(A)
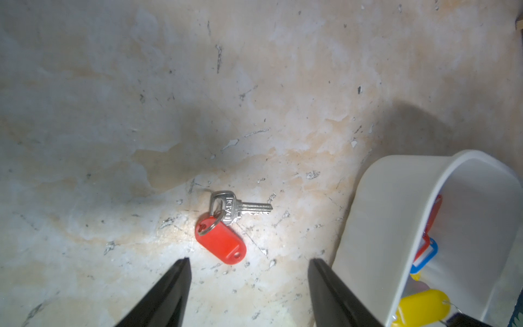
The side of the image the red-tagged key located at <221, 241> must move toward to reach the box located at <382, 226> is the right.
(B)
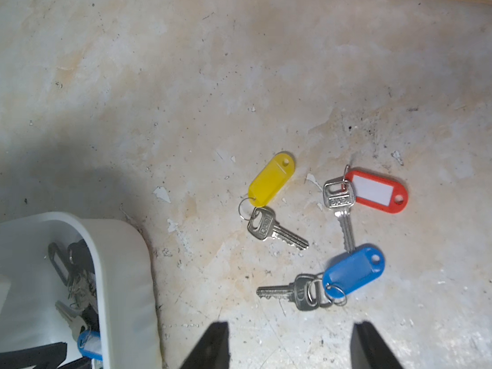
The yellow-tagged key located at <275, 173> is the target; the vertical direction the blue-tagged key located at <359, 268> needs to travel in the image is up.
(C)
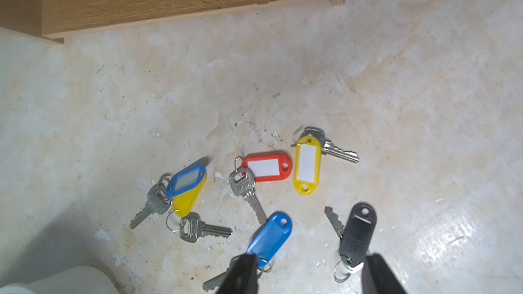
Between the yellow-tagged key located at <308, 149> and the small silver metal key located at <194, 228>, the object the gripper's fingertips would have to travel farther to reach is the small silver metal key.
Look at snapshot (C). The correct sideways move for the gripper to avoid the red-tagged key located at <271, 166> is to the right.
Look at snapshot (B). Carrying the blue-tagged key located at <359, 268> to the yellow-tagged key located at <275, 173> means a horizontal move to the left in the frame.
